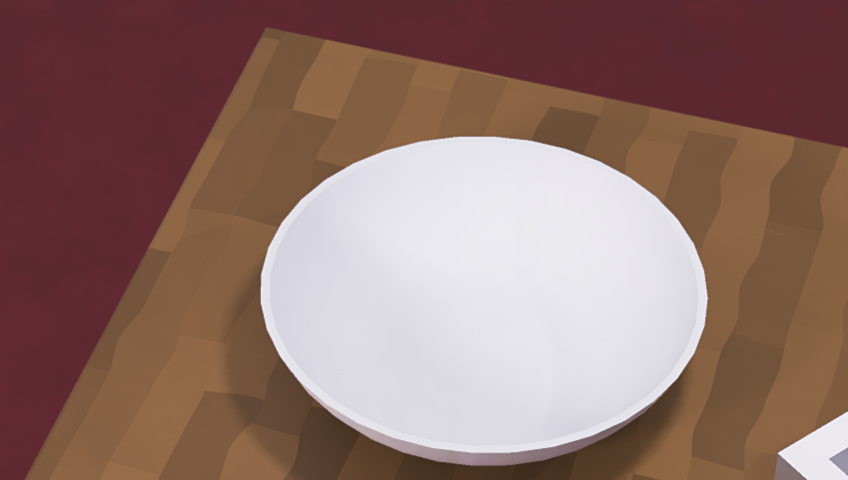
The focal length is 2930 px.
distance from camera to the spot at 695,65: 2364 mm.
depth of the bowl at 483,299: 1058 mm.
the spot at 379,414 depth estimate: 1012 mm.
